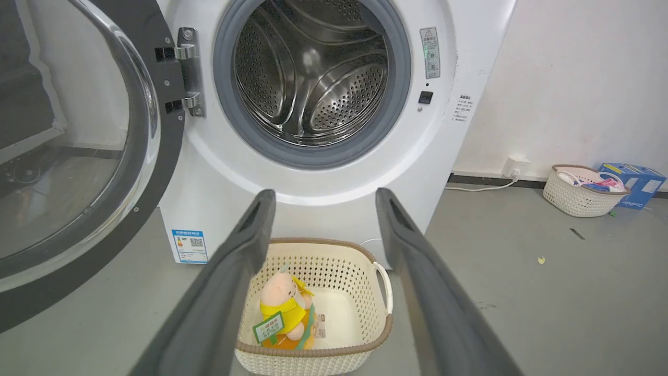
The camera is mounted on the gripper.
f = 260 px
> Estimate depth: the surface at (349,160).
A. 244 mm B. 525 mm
B.
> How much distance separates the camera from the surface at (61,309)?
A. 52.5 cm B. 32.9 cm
A.
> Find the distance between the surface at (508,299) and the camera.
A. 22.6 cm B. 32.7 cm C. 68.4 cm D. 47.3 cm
C.
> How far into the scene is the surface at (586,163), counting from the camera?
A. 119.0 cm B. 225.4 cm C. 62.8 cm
A.
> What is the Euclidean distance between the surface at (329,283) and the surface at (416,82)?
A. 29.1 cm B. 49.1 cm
B.
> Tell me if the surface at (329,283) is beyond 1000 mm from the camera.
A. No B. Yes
A.
